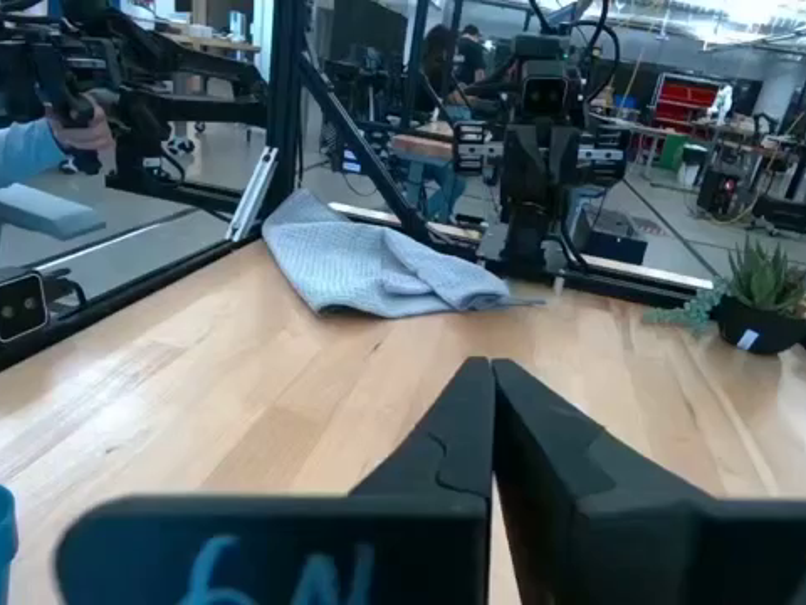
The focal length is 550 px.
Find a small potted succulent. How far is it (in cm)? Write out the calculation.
Location: (761, 310)
Edge pixels: (724, 338), (753, 242)
Size in the image = √((753 − 724)² + (338 − 242)²) = 100 px
True size ≈ 11.8 cm
Depth = focal length × true size / size in the image = 550 × 11.8 / 100 = 64.9 cm
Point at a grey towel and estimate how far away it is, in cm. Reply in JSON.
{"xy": [355, 266], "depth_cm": 66.5}
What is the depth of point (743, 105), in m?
4.30
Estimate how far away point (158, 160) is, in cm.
85.9
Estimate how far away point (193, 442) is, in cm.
35.6
